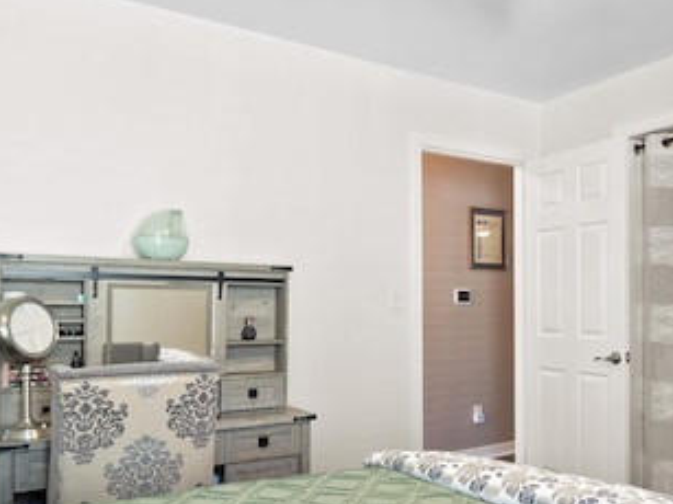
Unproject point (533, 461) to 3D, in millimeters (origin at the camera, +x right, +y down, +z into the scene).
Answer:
(1206, 1285, 3924)

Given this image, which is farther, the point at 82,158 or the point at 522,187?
the point at 522,187

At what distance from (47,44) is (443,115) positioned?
1.94m

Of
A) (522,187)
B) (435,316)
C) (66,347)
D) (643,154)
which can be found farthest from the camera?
(435,316)

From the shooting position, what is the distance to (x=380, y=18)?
3238mm

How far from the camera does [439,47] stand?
350 cm

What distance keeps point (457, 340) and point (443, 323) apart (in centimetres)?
19

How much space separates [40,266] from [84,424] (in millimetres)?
799

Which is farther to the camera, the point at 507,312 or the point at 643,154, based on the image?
the point at 507,312

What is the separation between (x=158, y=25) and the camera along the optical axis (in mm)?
3339

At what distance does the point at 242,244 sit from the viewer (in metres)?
3.40

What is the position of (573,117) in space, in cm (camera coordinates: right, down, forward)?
(143, -81, 402)

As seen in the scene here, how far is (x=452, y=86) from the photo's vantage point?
158 inches

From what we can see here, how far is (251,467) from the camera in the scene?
9.45 ft

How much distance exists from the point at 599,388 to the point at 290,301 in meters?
1.74

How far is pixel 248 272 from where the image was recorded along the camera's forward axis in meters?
3.19

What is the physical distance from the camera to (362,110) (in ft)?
12.3

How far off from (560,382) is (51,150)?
2.79 m

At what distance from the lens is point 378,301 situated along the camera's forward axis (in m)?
3.67

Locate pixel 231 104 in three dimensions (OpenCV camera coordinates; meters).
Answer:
(-0.46, -0.67, 3.45)

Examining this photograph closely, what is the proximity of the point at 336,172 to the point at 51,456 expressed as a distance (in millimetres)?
1927

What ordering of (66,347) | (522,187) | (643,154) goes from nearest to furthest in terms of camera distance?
1. (66,347)
2. (643,154)
3. (522,187)
